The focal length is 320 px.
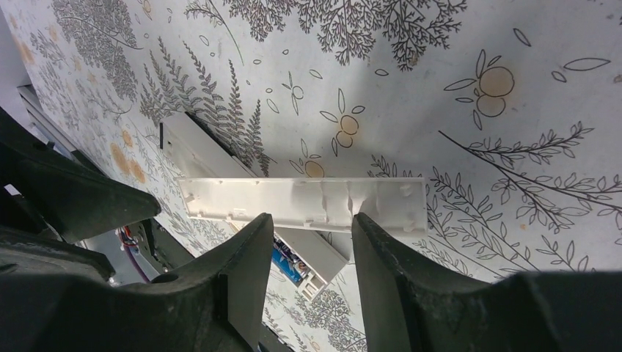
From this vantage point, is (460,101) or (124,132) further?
(124,132)

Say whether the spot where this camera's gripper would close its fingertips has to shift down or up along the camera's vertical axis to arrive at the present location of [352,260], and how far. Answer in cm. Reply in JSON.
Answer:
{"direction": "down", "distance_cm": 2.9}

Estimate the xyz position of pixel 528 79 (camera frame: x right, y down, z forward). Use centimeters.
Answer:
(6.6, -3.1, 9.6)

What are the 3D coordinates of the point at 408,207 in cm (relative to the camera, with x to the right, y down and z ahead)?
(4.0, 1.2, 13.6)

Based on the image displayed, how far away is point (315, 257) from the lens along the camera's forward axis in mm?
179

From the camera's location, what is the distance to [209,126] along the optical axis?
0.713 feet

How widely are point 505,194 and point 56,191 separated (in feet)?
0.767

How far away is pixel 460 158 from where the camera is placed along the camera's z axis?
0.390ft

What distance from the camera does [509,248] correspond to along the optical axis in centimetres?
12.2

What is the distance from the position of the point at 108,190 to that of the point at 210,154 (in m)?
0.062

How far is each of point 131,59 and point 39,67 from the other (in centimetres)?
28.6

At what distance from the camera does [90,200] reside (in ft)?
0.621

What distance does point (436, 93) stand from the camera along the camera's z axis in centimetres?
11.5

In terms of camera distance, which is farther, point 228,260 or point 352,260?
point 352,260

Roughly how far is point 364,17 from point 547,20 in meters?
0.059

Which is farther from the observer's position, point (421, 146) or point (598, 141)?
point (421, 146)

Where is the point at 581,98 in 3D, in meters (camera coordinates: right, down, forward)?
(0.077, -0.023, 0.090)

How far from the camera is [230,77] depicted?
182mm

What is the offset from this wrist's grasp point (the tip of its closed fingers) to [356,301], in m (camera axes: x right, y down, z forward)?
(0.027, 0.057, 0.048)

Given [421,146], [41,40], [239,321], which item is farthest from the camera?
[41,40]

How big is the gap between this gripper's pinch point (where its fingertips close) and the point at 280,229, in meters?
0.039

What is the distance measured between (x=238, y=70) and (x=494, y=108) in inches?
5.07

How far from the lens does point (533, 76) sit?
9.5 centimetres

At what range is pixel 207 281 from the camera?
6.9 centimetres

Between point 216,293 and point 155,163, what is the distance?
274mm

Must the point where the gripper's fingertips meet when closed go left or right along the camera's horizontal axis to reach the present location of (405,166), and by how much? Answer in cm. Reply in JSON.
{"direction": "right", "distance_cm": 4.0}

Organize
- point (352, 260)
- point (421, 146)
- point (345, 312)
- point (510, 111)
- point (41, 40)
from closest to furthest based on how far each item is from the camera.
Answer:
point (510, 111) < point (421, 146) < point (352, 260) < point (345, 312) < point (41, 40)
